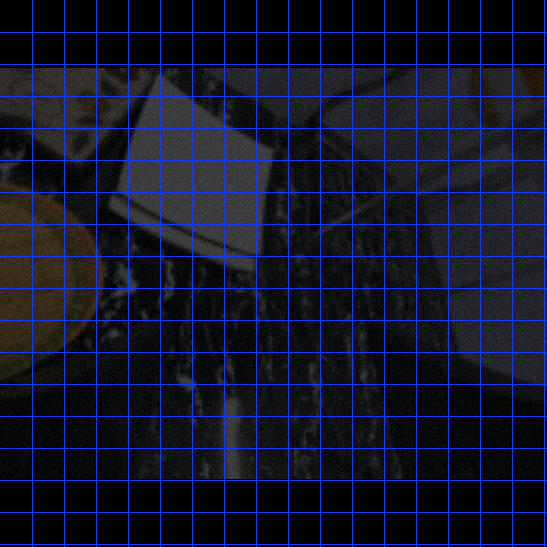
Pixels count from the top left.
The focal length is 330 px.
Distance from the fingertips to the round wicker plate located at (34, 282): 278 mm.
